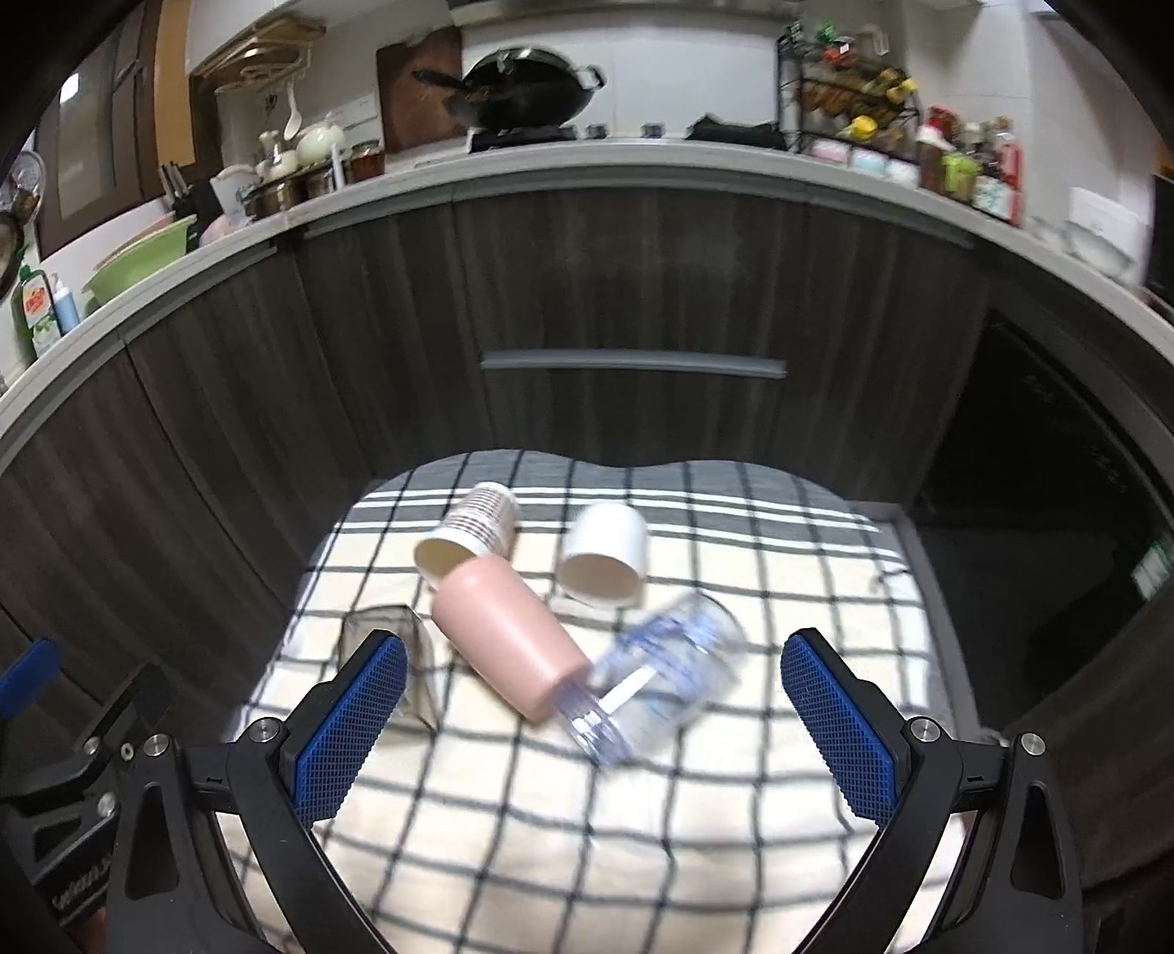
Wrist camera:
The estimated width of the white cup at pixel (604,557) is 6.6cm.
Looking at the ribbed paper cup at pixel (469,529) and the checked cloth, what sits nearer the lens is the checked cloth.
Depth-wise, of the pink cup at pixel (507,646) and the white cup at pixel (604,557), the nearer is the pink cup.
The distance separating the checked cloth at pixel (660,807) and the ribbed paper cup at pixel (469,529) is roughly 24.8cm.
